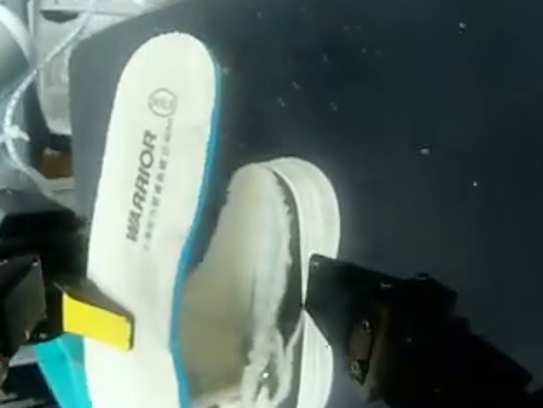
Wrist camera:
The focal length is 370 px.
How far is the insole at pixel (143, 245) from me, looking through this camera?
15.6 cm
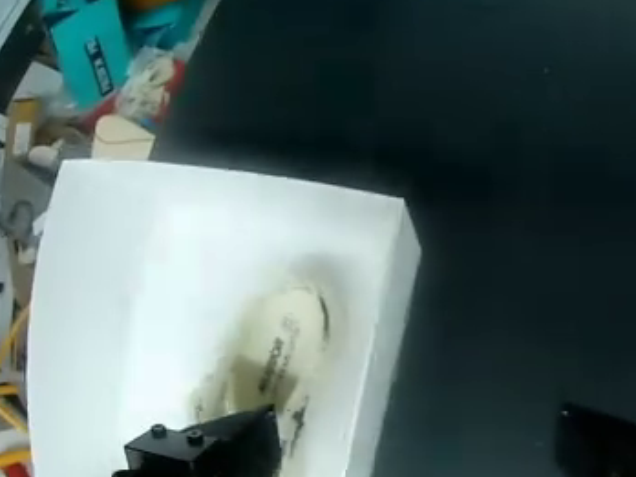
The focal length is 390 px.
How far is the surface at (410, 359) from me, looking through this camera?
29.6 cm
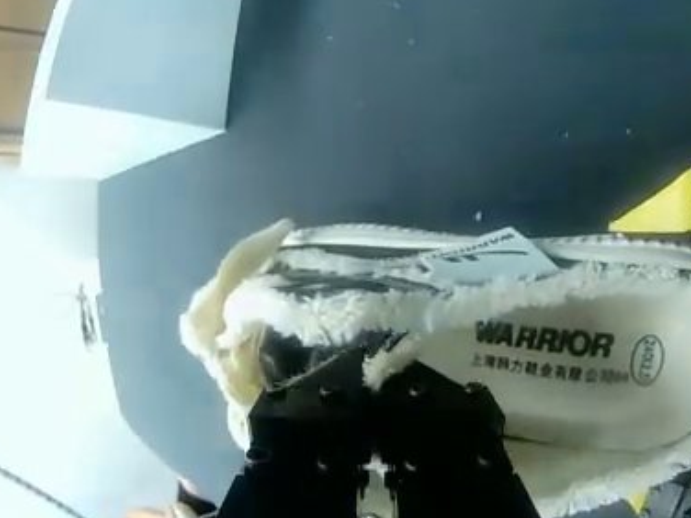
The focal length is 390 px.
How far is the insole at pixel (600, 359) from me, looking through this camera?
10.7 cm
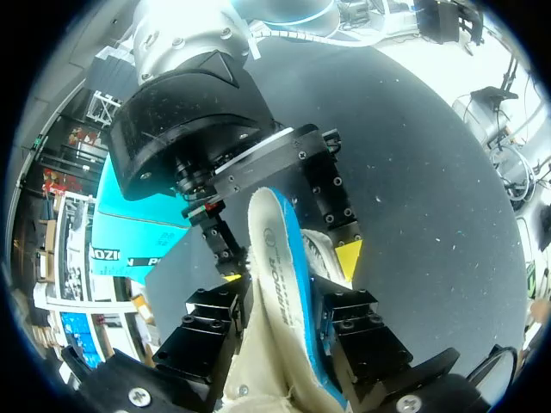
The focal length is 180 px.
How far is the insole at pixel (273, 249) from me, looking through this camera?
10.9 cm
